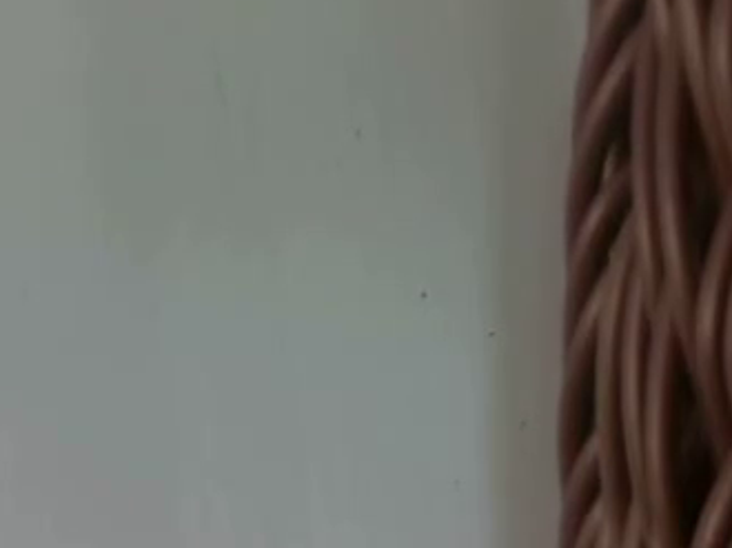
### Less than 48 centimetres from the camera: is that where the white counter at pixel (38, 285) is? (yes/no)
Yes.

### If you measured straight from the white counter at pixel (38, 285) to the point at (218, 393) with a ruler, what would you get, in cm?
3.6 centimetres.

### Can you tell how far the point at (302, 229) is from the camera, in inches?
9.0 inches.

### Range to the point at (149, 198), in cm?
21.7 centimetres.

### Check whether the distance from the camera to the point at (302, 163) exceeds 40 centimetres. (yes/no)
No.

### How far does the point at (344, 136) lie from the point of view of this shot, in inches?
9.0 inches.

